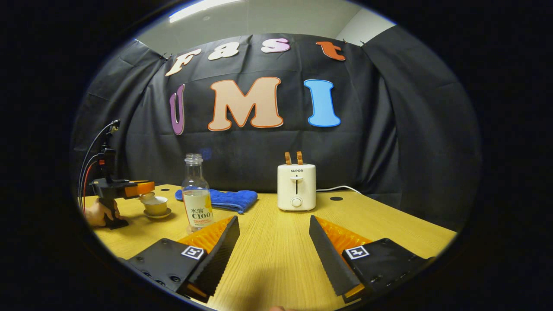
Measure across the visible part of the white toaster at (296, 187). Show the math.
Actual size ≈ 12.1 cm
Edge pixels: (277, 187), (316, 187)
Size in the image = 316 - 277 = 39 px
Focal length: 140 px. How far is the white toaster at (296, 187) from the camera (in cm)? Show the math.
Distance = focal length · actual size / size in the image = 140 · 12.1 / 39 = 43.4 cm
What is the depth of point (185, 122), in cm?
64.1
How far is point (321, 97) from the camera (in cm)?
61.2
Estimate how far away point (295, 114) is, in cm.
62.1
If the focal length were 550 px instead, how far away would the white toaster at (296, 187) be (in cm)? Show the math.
Distance = focal length · actual size / size in the image = 550 · 12.1 / 39 = 170.6 cm
